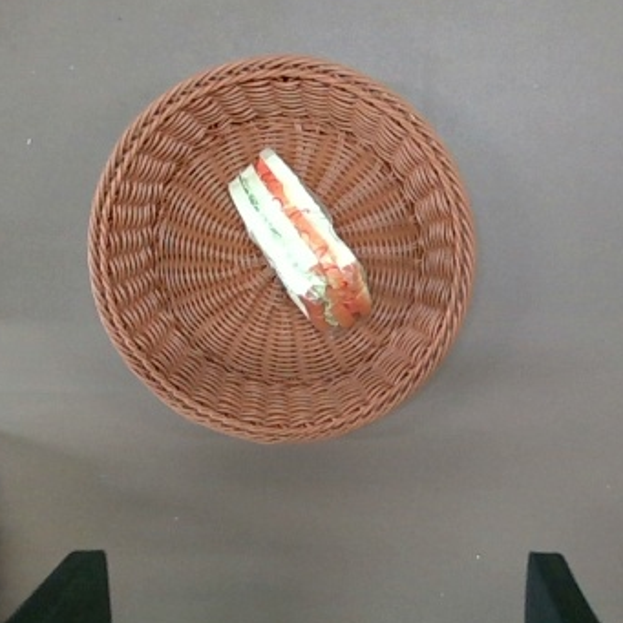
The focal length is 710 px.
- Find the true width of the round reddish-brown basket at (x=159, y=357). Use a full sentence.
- The estimated width of the round reddish-brown basket at (x=159, y=357) is 29.2cm.
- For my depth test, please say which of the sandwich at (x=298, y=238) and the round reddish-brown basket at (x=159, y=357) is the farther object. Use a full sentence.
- Of the sandwich at (x=298, y=238) and the round reddish-brown basket at (x=159, y=357), the more remote from the camera is the round reddish-brown basket.
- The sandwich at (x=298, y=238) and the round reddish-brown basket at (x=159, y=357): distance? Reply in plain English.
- Straight-line distance, the sandwich at (x=298, y=238) to the round reddish-brown basket at (x=159, y=357): 16.9cm.
